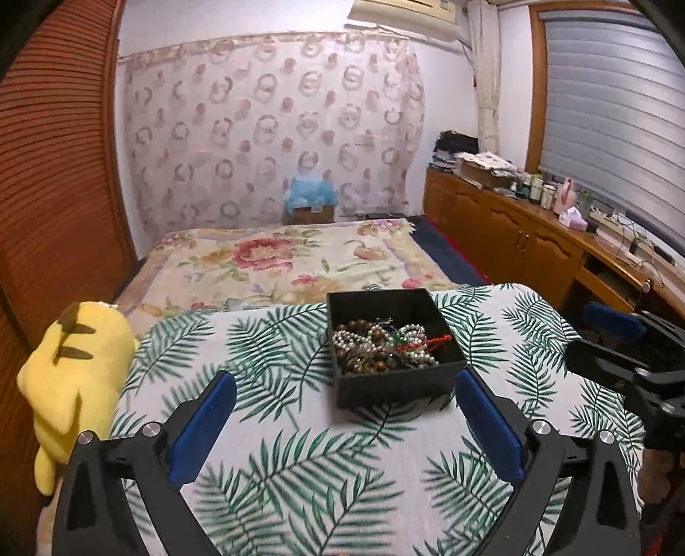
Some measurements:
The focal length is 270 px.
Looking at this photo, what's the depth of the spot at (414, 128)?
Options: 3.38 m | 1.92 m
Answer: 1.92 m
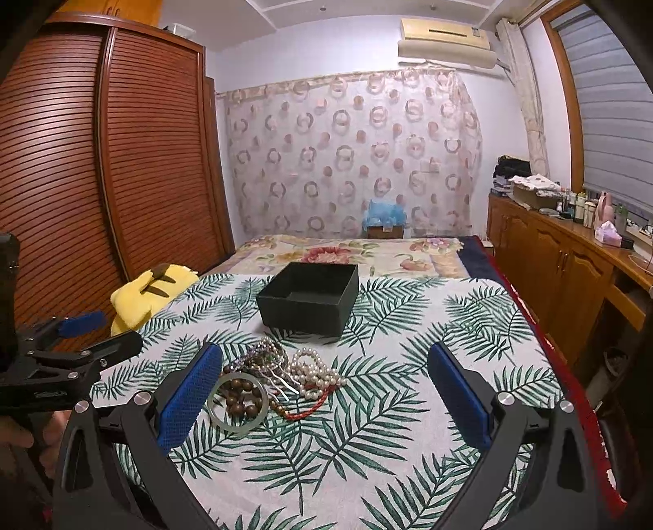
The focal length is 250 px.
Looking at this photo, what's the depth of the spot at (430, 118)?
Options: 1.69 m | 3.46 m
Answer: 1.69 m
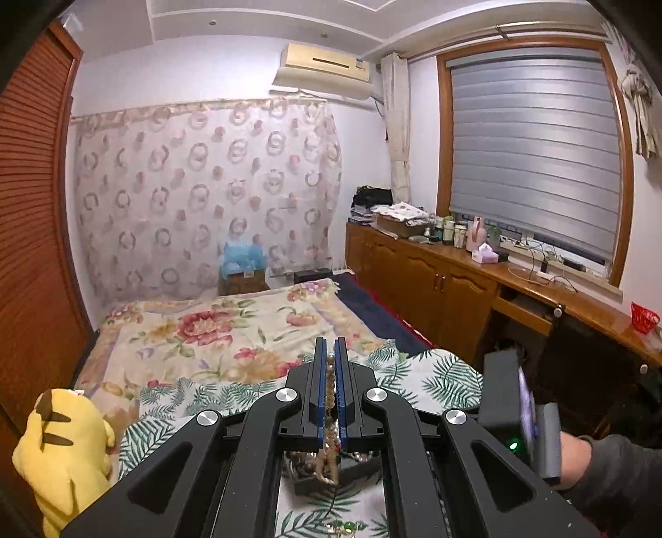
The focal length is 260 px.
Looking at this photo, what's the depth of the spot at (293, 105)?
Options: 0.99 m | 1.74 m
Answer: 1.74 m
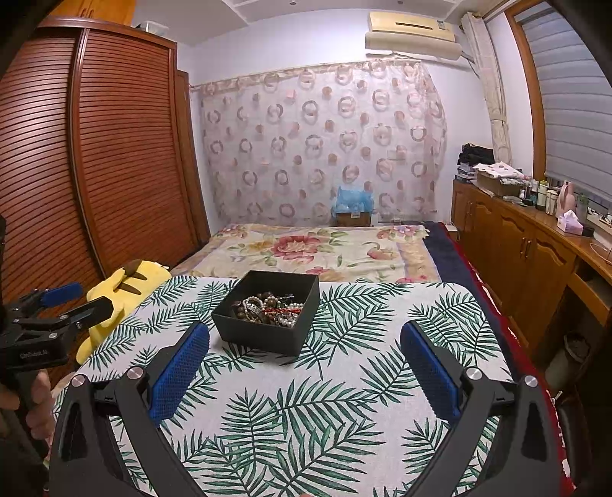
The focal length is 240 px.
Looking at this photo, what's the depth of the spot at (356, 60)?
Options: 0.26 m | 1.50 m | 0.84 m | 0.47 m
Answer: 1.50 m
